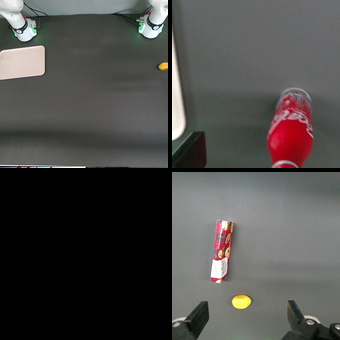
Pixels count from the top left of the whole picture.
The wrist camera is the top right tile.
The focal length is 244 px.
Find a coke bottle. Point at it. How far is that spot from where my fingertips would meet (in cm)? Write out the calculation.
Where the fingertips would meet: at (274, 135), depth ≈ 15.5 cm
Coke bottle: at (290, 146), depth ≈ 23.2 cm
Forward = object depth − fingertip depth = 23.2 − 15.5 = 7.7 cm
Right of the fingertips ≈ 1.0 cm
Down from the fingertips ≈ 3.7 cm
Total distance = √(forward² + right² + down²) = √(7.7² + 1.0² + 3.7²) = 8.6 cm
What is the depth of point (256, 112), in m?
0.383
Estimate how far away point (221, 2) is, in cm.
35.5
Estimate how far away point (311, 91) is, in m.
0.374
